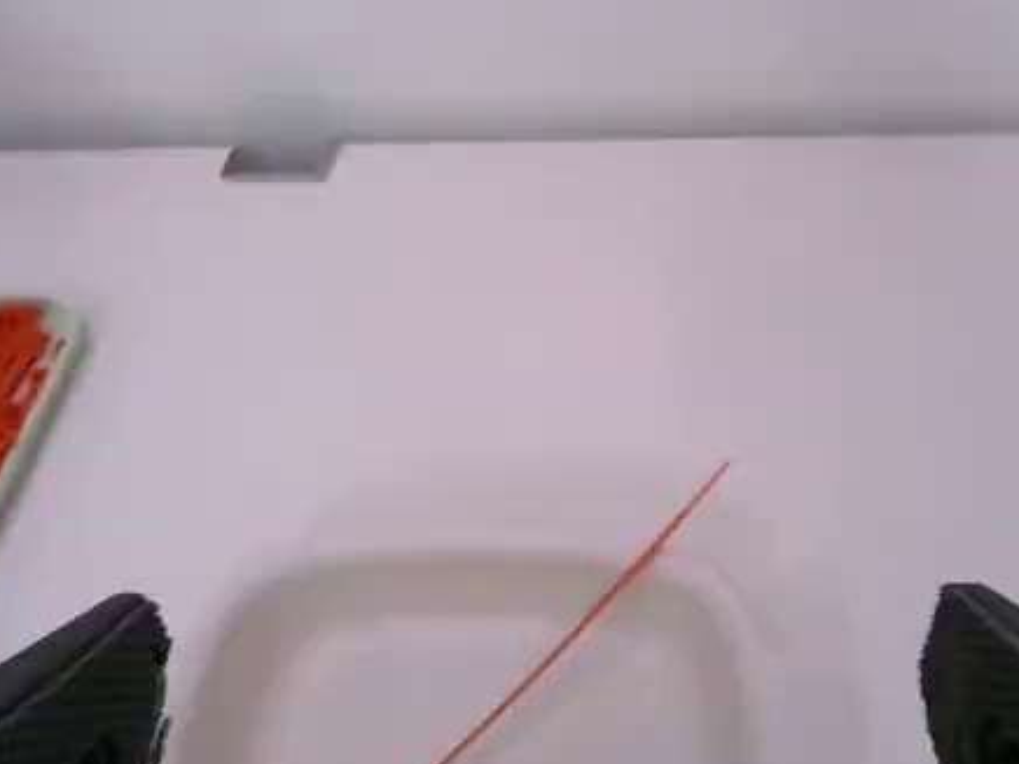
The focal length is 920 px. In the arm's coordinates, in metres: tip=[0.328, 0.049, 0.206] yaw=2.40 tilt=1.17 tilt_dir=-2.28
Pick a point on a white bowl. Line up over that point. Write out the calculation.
White bowl: at (730, 648)
Going straight down, the gripper lands: below the picture
Offset right in the picture: about 0.041 m
Offset up in the picture: about 0.077 m
Picture right, in the arm's axes = (cos(yaw), sin(yaw)) = (cos(2.40), sin(2.40)) = (-0.737, 0.675)
Picture up, in the arm's axes = (-sin(yaw), cos(yaw)) = (-0.675, -0.737)
Move = offset right * picture right + offset up * picture up = 0.041 * (-0.737, 0.675) + 0.077 * (-0.675, -0.737) = (-0.082, -0.029) m
Target = tip + move = (0.328, 0.049) + (-0.082, -0.029) = (0.246, 0.020) m
Distance to move = sqrt((-0.082)^2 + (-0.029)^2) = 0.087 m
Lined up to begin with (within 0.02 m)? 0.087 >= 0.02, so no
